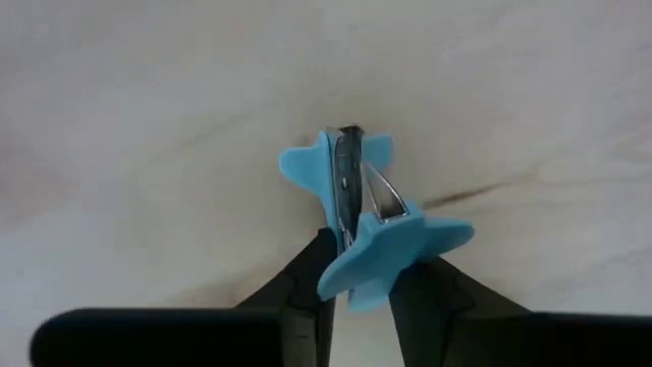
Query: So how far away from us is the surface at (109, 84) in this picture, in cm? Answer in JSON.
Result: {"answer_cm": 10.8}
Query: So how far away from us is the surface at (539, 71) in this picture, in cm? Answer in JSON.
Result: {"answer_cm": 10.5}
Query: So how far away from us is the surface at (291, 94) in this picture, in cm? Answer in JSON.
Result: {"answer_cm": 10.8}
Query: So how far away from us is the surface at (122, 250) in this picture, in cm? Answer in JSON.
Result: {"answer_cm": 12.0}
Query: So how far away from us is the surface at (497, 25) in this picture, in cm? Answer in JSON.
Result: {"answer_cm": 10.2}
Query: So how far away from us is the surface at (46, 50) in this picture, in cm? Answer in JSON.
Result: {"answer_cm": 10.6}
